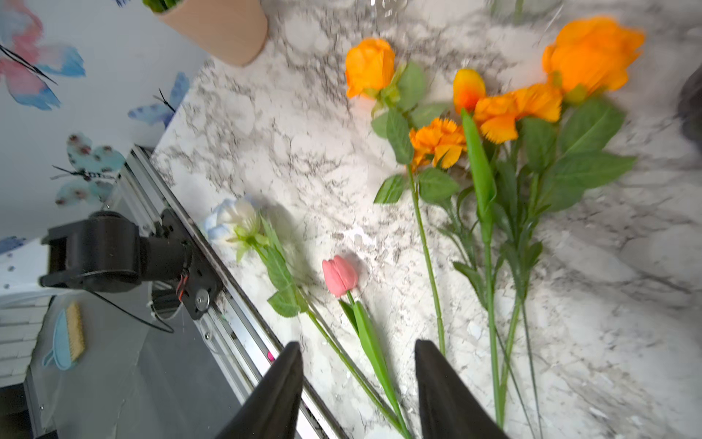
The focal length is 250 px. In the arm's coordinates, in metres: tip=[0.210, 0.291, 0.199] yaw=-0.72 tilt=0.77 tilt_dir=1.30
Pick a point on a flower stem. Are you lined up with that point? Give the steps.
Flower stem: pixel (413, 188)
Where the gripper would land, going straight down: (420, 305)
Gap right in the picture: about 0.001 m
Gap up in the picture: about 0.117 m
Picture right, in the arm's axes = (cos(yaw), sin(yaw)) = (cos(-0.72), sin(-0.72)) = (0.752, -0.659)
Picture up, in the arm's axes = (-sin(yaw), cos(yaw)) = (0.659, 0.752)
Move = gap right * picture right + gap up * picture up = 0.001 * (0.752, -0.659) + 0.117 * (0.659, 0.752) = (0.078, 0.087) m
Target = tip + move = (0.210, 0.291) + (0.078, 0.087) = (0.288, 0.378) m
Length of the move = sqrt(0.078^2 + 0.087^2) = 0.117 m
Lined up (within 0.02 m)? 0.117 >= 0.02, so no
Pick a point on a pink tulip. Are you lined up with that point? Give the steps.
Pink tulip: pixel (340, 273)
Where the gripper would land, going straight down: (420, 305)
Gap right in the picture: about -0.081 m
Gap up in the picture: about 0.032 m
Picture right, in the arm's axes = (cos(yaw), sin(yaw)) = (cos(-0.72), sin(-0.72)) = (0.752, -0.659)
Picture up, in the arm's axes = (-sin(yaw), cos(yaw)) = (0.659, 0.752)
Move = gap right * picture right + gap up * picture up = -0.081 * (0.752, -0.659) + 0.032 * (0.659, 0.752) = (-0.040, 0.077) m
Target = tip + move = (0.210, 0.291) + (-0.040, 0.077) = (0.170, 0.368) m
Length of the move = sqrt((-0.040)^2 + 0.077^2) = 0.087 m
Lined up (within 0.02 m)? 0.087 >= 0.02, so no
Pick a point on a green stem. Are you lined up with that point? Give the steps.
Green stem: pixel (386, 412)
Where the gripper would land, going straight down: (420, 305)
Gap right in the picture: about -0.041 m
Gap up in the picture: about -0.104 m
Picture right, in the arm's axes = (cos(yaw), sin(yaw)) = (cos(-0.72), sin(-0.72)) = (0.752, -0.659)
Picture up, in the arm's axes = (-sin(yaw), cos(yaw)) = (0.659, 0.752)
Move = gap right * picture right + gap up * picture up = -0.041 * (0.752, -0.659) + (-0.104) * (0.659, 0.752) = (-0.099, -0.051) m
Target = tip + move = (0.210, 0.291) + (-0.099, -0.051) = (0.111, 0.240) m
Length of the move = sqrt((-0.099)^2 + (-0.051)^2) = 0.111 m
Lined up (within 0.02 m)? 0.111 >= 0.02, so no
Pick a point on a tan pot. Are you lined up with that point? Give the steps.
Tan pot: pixel (225, 26)
Where the gripper would land, going straight down: (420, 305)
Gap right in the picture: about -0.238 m
Gap up in the picture: about 0.346 m
Picture right, in the arm's axes = (cos(yaw), sin(yaw)) = (cos(-0.72), sin(-0.72)) = (0.752, -0.659)
Picture up, in the arm's axes = (-sin(yaw), cos(yaw)) = (0.659, 0.752)
Move = gap right * picture right + gap up * picture up = -0.238 * (0.752, -0.659) + 0.346 * (0.659, 0.752) = (0.049, 0.417) m
Target = tip + move = (0.210, 0.291) + (0.049, 0.417) = (0.259, 0.708) m
Length of the move = sqrt(0.049^2 + 0.417^2) = 0.420 m
Lined up (within 0.02 m)? 0.420 >= 0.02, so no
